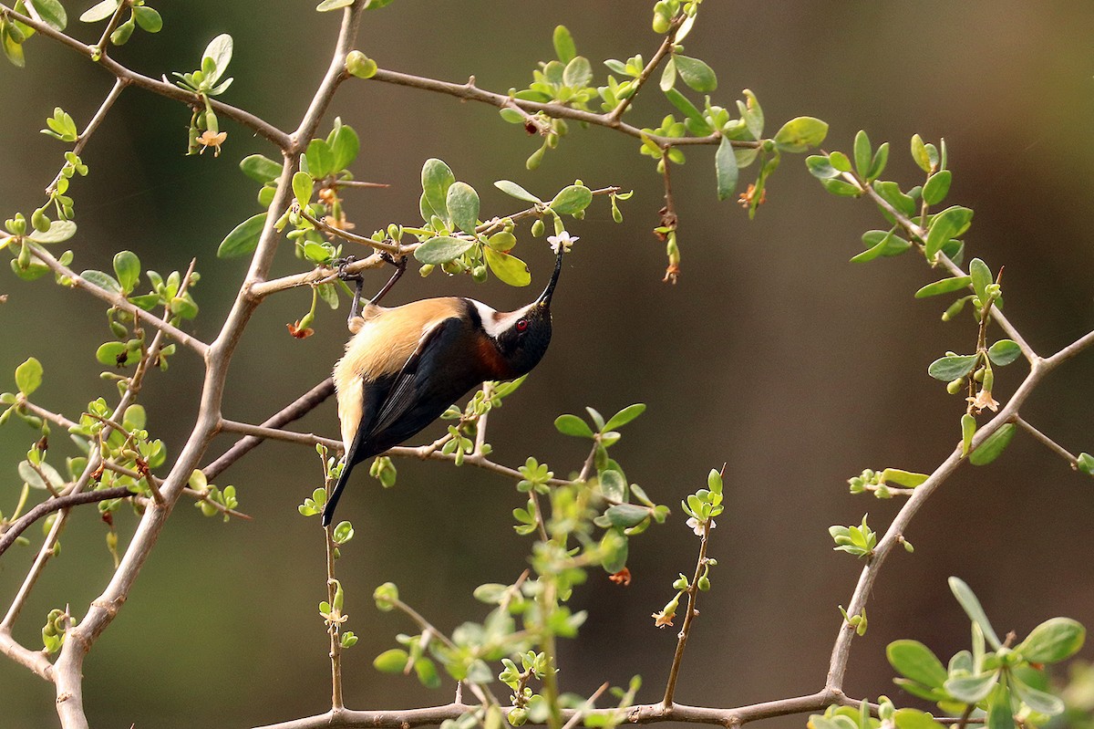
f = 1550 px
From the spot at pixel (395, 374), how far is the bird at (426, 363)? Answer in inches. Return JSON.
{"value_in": 0.5}
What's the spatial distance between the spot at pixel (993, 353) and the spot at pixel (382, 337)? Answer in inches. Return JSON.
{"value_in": 9.6}
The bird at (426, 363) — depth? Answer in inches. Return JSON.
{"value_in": 21.5}
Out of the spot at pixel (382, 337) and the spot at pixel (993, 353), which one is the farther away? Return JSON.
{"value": "spot at pixel (382, 337)"}
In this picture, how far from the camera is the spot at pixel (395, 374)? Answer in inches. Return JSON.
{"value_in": 21.6}
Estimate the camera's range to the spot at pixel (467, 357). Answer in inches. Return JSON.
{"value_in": 21.6}
